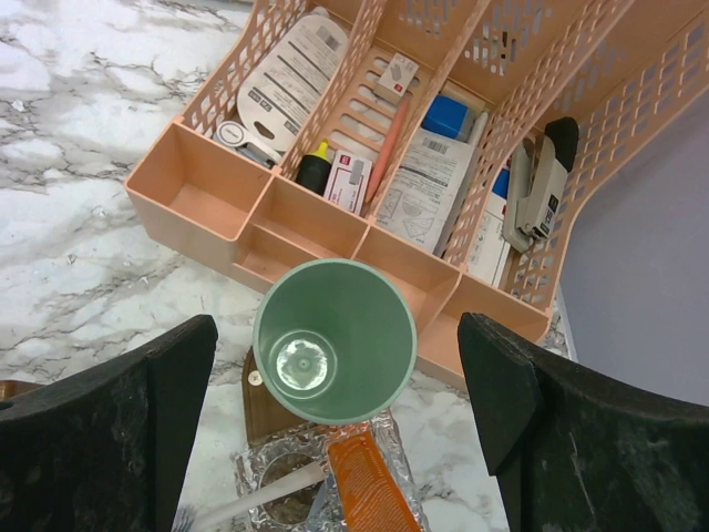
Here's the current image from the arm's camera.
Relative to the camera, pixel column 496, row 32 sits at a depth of 429 millimeters.
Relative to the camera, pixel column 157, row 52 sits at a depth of 428 millimeters.
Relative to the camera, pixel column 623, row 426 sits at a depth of 60 millimeters.
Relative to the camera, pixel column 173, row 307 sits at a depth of 357 millimeters.
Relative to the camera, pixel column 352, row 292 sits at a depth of 267 millimeters.
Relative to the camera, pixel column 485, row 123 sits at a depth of 487 millimeters.
